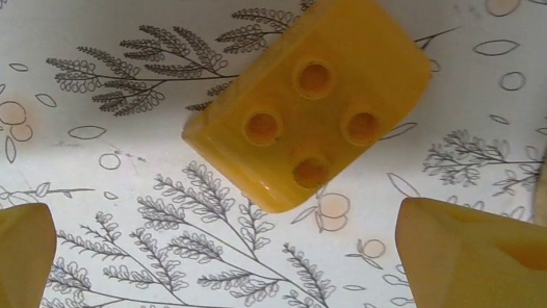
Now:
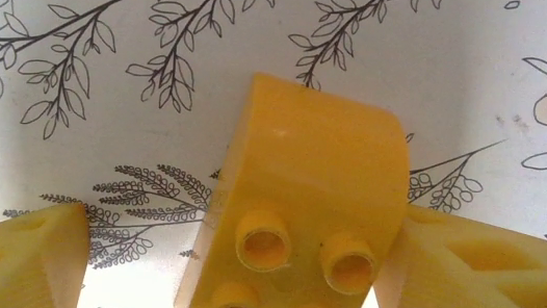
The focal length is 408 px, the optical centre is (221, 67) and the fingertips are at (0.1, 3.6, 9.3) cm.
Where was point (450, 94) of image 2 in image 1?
out of view
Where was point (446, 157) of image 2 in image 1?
[411, 38]
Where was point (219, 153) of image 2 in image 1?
[225, 19]
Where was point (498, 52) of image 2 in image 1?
out of view
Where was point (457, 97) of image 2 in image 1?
out of view
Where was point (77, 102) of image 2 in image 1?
out of view
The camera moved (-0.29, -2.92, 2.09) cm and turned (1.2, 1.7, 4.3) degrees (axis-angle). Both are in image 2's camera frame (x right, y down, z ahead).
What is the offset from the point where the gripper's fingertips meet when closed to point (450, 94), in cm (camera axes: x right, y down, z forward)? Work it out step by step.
Match in image 1: out of view, so can't triangulate
Depth ≈ 8.6 cm
Right of the camera = (x - centre x) * depth / focal length = (450 - 221) * 8.6 / 408 = 4.8 cm
Down from the camera = (y - centre y) * depth / focal length = (94 - 67) * 8.6 / 408 = 0.6 cm
Offset = (right, down, depth) - fingertips = (4.8, 0.6, 8.6) - (0.1, 3.6, 9.3) = (4.7, -3.0, -0.7) cm
Would closing now pinch that exact spot? no
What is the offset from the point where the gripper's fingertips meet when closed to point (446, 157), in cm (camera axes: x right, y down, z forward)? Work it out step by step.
Match in image 1: (411, 38)
Lens distortion: small
With the camera's turn undone = (411, 38) rotated by (-1.2, -1.7, -4.3) degrees = (394, 33)
Shift in y = 33 - 157 = -124 px
Pixels from centre = 33 - 67 = -34 px
Depth = (focal length * move down - pixels from centre * move ahead) / shift = (408 * (-2.92) - (-34) * 2.09) / (-124) = (-1191.36 - (-71.06)) / (-124) = -1120.3 / (-124) = 9.0 cm
Right of the camera = (x - centre x) * depth / focal length = (446 - 221) * 9.0 / 408 = 5.0 cm
Down from the camera = (y - centre y) * depth / focal length = (157 - 67) * 9.0 / 408 = 2.0 cm
Offset = (right, down, depth) - fingertips = (5.0, 2.0, 9.0) - (0.1, 3.6, 9.3) = (4.9, -1.6, -0.3) cm
Would closing now pinch that exact spot? maybe
